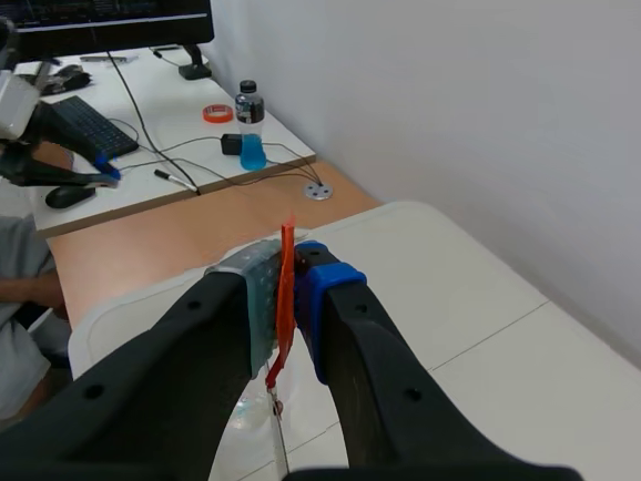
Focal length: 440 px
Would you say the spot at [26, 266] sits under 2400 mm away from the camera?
yes

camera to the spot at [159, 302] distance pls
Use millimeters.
531

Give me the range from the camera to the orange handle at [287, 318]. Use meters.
0.122

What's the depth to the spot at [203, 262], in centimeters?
89.8

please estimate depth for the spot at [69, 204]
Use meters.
0.998

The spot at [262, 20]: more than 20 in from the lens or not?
yes

